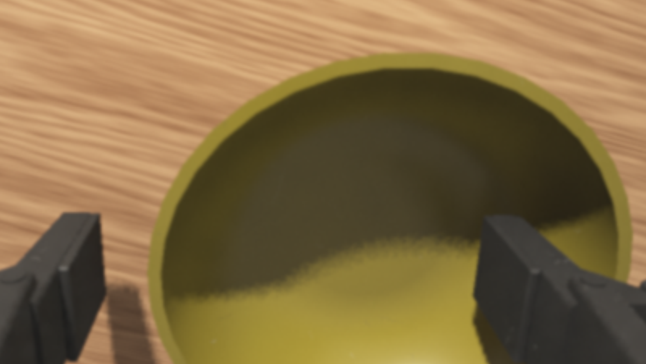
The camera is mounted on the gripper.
Input: How far from the camera would you say pixel 138,30 is (cm)? Digits only.
Output: 14.5
Input: Distance from camera to pixel 215,31: does it exceed 7.1 centimetres?
Output: yes
Input: If you measured from the camera, would pixel 101,354 or pixel 543,0 be closer?
Output: pixel 543,0
Input: So how far away from us is pixel 512,105 in this picture (cm)? Digits only.
Output: 13.8
